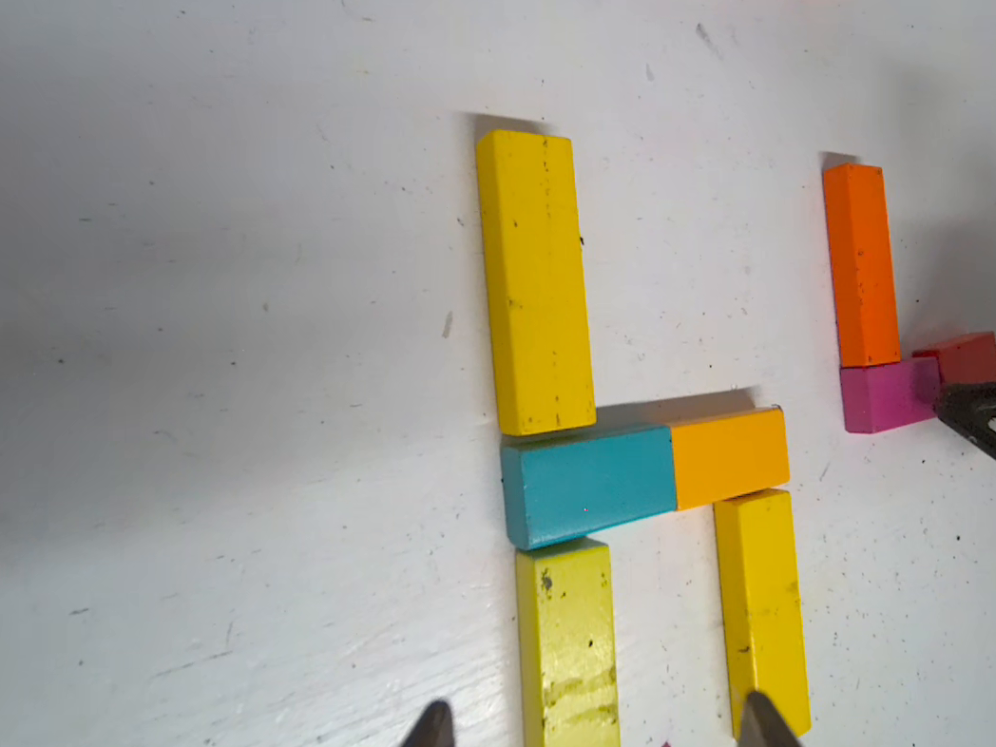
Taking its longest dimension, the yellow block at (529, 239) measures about 9 cm.
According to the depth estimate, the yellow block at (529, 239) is 20 cm from the camera.
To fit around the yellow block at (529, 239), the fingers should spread 3 cm.
